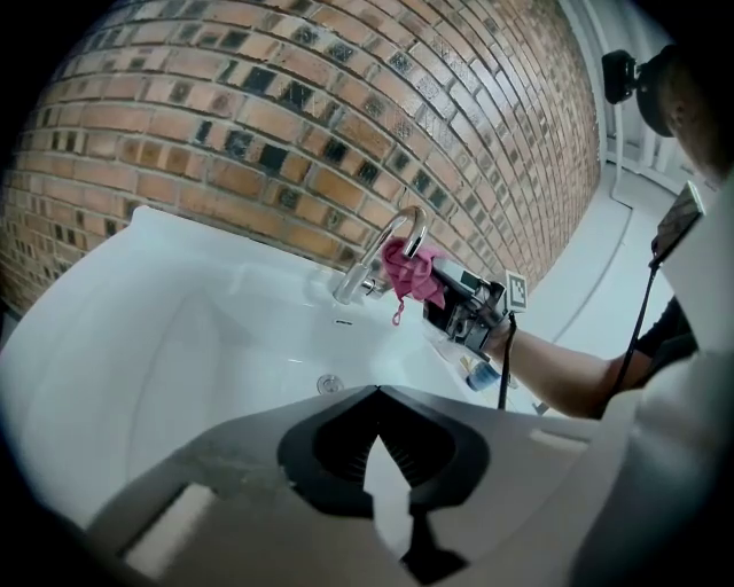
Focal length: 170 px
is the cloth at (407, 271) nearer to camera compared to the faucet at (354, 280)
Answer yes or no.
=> Yes.
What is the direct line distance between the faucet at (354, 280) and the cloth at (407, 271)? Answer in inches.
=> 6.6 inches.
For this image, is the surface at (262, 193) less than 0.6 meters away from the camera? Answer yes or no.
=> Yes.
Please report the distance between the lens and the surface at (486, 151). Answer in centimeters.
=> 33.8 centimeters.
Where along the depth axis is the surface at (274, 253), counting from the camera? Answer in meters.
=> 0.345 meters.
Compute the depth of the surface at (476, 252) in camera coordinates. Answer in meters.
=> 0.567 meters.
